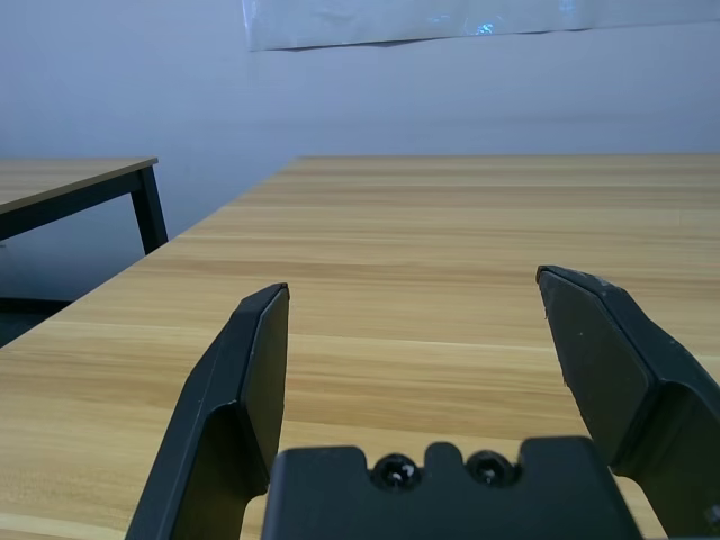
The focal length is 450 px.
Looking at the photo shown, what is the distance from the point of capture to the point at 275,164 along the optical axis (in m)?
1.194

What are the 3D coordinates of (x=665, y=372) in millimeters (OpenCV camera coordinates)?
(49, 17, 71)

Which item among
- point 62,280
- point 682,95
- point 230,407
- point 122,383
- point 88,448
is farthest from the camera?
point 62,280

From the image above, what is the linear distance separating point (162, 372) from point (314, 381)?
0.320 feet

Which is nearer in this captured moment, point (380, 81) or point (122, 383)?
point (122, 383)

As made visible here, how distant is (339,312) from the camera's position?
0.332 m

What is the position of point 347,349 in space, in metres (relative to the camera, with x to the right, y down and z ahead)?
(-0.009, 0.051, 0.288)

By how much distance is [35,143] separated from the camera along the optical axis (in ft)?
4.429

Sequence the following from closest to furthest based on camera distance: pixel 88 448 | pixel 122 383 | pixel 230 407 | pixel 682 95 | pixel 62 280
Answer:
pixel 230 407
pixel 88 448
pixel 122 383
pixel 682 95
pixel 62 280

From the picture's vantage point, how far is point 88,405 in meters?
0.250

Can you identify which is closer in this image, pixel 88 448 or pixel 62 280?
pixel 88 448

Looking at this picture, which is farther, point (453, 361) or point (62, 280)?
point (62, 280)

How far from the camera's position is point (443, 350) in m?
0.280

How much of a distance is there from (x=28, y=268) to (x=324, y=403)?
5.999 feet

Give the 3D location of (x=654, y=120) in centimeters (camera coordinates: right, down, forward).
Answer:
(63.5, -32.5, 95.3)

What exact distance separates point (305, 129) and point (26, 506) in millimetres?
1057

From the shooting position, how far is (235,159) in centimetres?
122.3

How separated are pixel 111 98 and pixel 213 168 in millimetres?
340

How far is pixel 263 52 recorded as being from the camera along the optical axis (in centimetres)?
108.1

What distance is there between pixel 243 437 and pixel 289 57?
1144mm

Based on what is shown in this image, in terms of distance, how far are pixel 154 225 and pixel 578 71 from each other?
96.9 cm

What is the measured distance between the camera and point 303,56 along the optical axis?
1.061 m

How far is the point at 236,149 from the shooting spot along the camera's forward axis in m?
1.209
